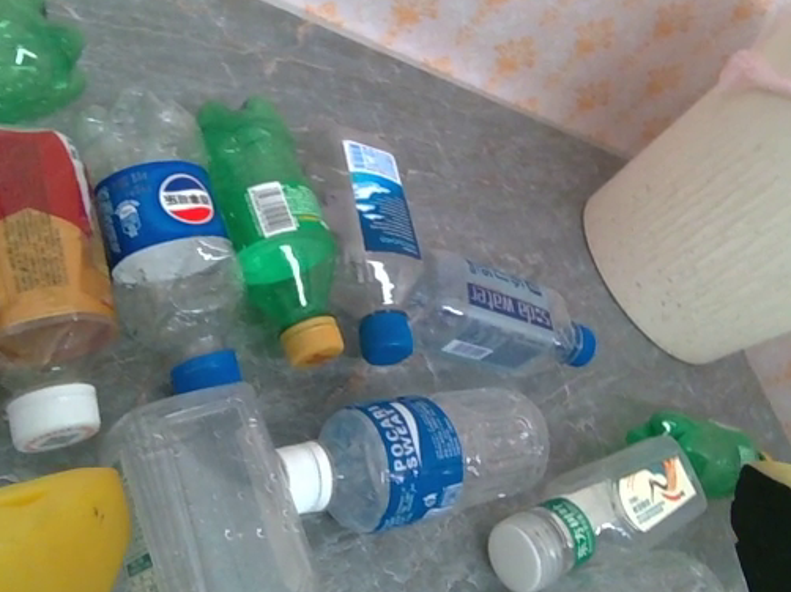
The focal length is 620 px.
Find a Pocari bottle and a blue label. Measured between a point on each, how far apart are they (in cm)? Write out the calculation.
Pocari bottle: pixel (399, 462), depth ≈ 28.3 cm
Blue label: pixel (416, 432), depth ≈ 29.7 cm
Gap across the image ≈ 1.3 cm
Depth gap = 29.7 - 28.3 = 1.4 cm
Total distance = sqrt(gap across the image^2 + depth gap^2) = sqrt(1.3^2 + 1.4^2) = 1.9 cm
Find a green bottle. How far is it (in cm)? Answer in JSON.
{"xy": [284, 241], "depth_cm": 31.9}
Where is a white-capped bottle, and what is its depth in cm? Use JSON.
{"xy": [626, 501], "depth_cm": 36.8}
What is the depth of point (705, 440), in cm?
45.9
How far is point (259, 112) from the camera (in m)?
0.358
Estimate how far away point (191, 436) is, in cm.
23.7
